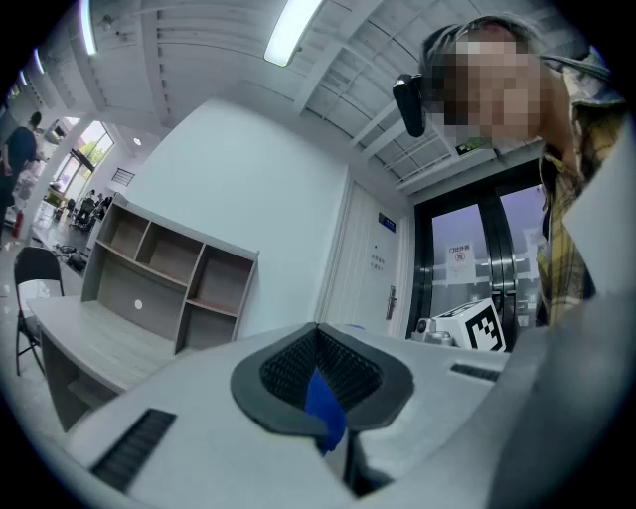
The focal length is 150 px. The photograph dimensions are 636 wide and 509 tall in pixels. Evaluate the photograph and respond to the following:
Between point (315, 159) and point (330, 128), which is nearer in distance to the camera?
point (315, 159)

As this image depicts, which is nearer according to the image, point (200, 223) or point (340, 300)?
point (200, 223)

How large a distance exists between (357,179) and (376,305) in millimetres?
1239

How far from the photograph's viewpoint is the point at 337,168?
4.167 ft

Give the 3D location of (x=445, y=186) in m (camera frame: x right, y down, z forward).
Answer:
(1.738, -0.915, 1.568)

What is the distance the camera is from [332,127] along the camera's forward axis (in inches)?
53.50

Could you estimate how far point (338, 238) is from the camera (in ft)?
3.722

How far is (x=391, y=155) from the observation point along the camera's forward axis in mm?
1562

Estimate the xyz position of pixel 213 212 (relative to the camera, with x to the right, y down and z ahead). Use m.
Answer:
(-0.604, -0.240, 0.751)

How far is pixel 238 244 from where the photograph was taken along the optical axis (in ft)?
2.644

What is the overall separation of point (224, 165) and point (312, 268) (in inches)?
35.94

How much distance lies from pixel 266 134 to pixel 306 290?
4.065 ft

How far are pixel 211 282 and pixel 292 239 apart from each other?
55.0cm

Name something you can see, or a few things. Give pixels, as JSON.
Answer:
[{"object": "glass door", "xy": [477, 259]}, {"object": "cloth", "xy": [325, 407]}]

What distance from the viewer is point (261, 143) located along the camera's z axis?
3.112 ft

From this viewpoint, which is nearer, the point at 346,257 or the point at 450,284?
the point at 346,257

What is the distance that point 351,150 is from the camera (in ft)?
4.689

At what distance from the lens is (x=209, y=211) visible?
2.427 ft
